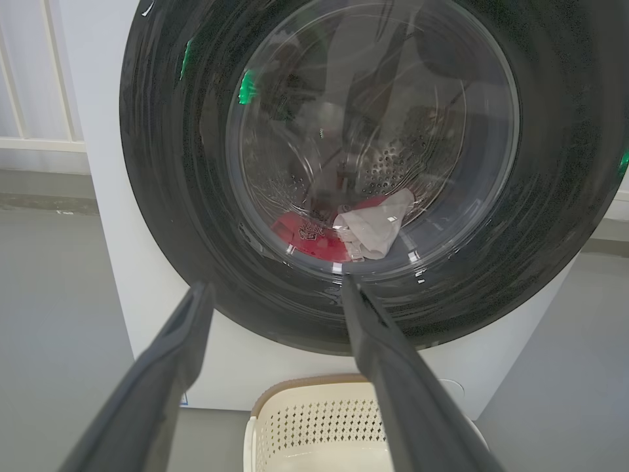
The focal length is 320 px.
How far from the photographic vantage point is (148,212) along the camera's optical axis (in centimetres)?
30.6

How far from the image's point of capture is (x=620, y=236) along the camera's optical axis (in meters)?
1.221

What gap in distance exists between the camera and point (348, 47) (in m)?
0.305

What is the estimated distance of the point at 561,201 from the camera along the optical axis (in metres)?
0.320

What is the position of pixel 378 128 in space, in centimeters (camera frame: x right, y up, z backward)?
(7.1, 12.2, -37.1)

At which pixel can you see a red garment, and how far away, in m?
[314, 237], 0.438 m

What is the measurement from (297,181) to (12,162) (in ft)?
3.888

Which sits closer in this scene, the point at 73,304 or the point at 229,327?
the point at 229,327

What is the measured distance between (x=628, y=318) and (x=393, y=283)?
0.924 m

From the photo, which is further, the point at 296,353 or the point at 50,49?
the point at 50,49

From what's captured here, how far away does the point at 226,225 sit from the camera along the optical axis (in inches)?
13.51

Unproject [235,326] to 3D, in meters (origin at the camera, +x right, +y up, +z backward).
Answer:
(-0.107, -0.121, -0.429)

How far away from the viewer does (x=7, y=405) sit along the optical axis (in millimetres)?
477

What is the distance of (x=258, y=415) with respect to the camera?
401mm

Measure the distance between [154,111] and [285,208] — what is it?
0.639 feet

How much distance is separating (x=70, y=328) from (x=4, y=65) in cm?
77.4

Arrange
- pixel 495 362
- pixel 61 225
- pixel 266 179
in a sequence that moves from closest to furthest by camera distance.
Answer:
pixel 266 179 → pixel 495 362 → pixel 61 225

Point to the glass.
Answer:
(373, 132)

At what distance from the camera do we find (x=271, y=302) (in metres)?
0.372
